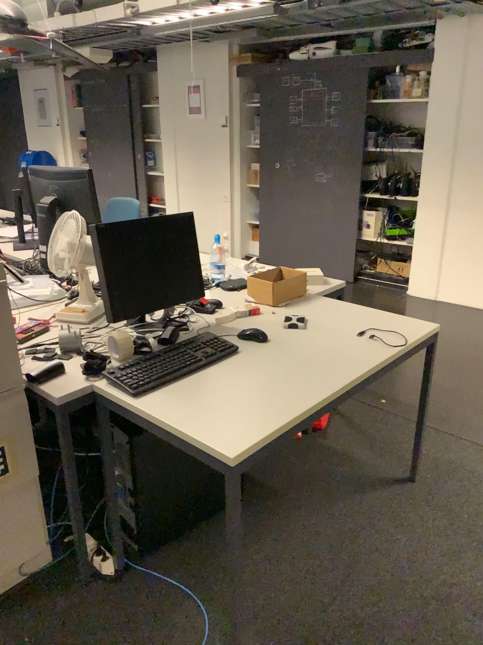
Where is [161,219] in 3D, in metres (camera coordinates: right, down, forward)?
(-0.30, -0.36, 2.00)

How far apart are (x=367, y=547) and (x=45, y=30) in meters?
4.00

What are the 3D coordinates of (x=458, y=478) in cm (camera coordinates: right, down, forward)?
(95, 71, 234)

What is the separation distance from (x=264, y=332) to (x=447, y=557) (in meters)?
1.05

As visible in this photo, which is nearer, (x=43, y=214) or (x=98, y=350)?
(x=98, y=350)

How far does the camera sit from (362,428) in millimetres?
2744

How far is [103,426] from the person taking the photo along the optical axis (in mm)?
1889

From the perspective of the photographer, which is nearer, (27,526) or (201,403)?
(201,403)

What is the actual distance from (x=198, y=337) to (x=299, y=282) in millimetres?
685

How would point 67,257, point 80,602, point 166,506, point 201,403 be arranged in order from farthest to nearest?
1. point 67,257
2. point 166,506
3. point 80,602
4. point 201,403

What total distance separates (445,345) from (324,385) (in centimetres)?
211

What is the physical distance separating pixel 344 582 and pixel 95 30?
3877 mm

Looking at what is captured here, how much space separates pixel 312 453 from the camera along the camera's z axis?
2.55m

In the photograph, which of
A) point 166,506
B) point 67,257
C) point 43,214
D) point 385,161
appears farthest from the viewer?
point 385,161

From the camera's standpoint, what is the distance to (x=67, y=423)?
2330 mm

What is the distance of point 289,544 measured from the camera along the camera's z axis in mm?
1988

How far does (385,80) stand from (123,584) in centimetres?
426

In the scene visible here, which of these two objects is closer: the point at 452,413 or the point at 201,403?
the point at 201,403

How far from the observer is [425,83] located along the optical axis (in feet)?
14.1

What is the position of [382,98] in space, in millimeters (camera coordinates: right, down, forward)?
(1220, -1864, 4598)

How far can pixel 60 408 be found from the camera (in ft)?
5.47

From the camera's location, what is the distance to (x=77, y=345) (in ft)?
6.27

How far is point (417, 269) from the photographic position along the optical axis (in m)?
4.68
